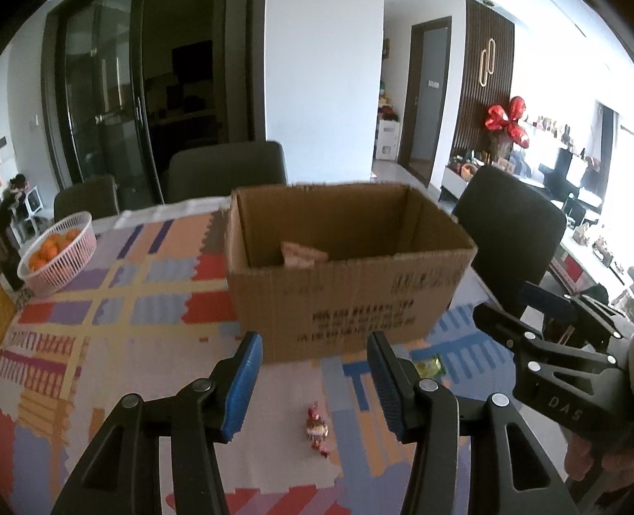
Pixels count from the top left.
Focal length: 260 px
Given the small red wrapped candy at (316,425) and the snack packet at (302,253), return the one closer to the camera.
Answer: small red wrapped candy
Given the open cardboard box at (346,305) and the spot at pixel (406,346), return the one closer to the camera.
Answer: open cardboard box at (346,305)
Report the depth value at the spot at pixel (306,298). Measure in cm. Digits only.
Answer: 20.2
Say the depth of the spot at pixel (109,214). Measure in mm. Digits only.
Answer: 587
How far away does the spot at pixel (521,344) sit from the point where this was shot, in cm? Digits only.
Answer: 9.4
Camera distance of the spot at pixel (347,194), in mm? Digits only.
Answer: 307
